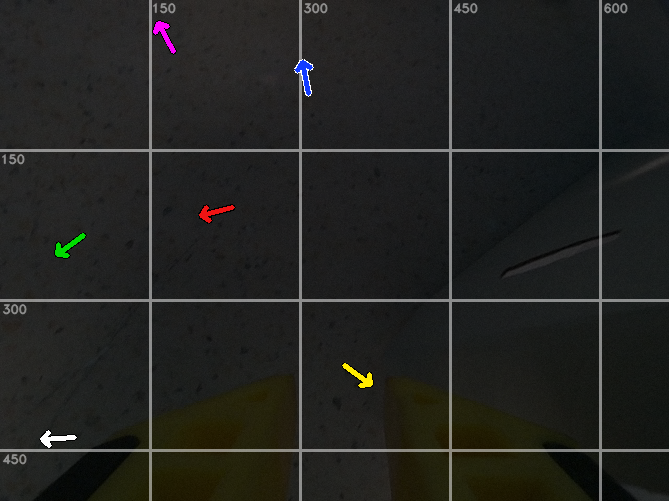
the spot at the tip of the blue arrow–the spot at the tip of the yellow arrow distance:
16 cm
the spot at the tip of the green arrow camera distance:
14 cm
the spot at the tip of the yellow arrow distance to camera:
15 cm
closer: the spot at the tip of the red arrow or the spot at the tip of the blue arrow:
the spot at the tip of the red arrow
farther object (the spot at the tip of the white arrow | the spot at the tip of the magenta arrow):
the spot at the tip of the magenta arrow
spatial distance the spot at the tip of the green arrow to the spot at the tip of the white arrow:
6 cm
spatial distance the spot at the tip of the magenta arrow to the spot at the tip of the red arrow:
10 cm
